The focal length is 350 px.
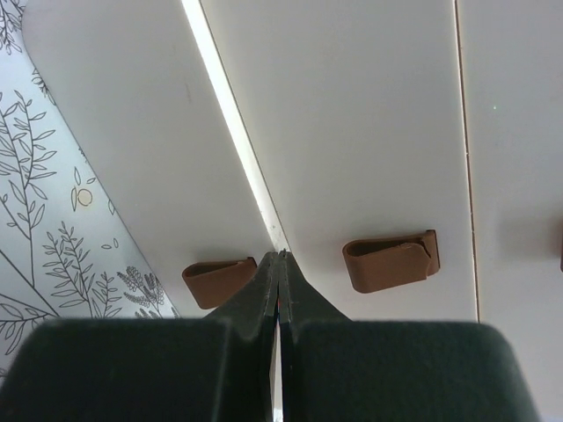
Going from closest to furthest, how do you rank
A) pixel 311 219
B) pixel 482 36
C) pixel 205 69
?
pixel 482 36 < pixel 205 69 < pixel 311 219

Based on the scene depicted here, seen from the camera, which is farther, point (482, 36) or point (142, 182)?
point (142, 182)

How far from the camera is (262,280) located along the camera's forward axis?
0.107 metres

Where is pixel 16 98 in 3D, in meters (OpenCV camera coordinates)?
(-0.102, -0.044, 0.131)

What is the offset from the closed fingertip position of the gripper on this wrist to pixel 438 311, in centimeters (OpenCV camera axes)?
(7.2, 2.5, 0.6)

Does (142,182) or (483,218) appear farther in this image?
(142,182)

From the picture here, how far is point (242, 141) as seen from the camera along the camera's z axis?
135mm

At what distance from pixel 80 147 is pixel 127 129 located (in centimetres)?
2.8

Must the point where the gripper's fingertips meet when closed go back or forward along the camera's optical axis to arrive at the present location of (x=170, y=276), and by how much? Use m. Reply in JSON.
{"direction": "forward", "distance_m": 0.033}

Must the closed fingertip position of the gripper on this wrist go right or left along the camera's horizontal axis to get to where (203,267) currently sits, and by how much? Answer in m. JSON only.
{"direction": "left", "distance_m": 0.036}

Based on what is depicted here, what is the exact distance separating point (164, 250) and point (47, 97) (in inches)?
3.26

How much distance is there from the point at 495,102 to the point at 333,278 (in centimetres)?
9.4

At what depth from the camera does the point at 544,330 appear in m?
0.146

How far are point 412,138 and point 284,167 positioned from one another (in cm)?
4.8

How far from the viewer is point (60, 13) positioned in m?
0.127

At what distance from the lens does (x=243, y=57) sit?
4.71 inches

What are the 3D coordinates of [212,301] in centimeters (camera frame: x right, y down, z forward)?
(-3.3, 4.2, 16.6)

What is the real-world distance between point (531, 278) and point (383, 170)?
0.242ft

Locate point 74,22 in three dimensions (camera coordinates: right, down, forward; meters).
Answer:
(-0.077, -0.072, 0.127)

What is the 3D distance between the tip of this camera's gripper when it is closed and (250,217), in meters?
0.022

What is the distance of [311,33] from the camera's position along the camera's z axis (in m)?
0.110

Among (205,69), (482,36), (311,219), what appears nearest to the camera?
(482,36)

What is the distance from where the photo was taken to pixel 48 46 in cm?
13.4

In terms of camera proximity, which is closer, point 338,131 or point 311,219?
point 338,131

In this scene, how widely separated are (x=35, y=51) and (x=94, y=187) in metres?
0.058

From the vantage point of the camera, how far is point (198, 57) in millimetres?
120

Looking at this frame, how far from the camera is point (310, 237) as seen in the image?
152 mm
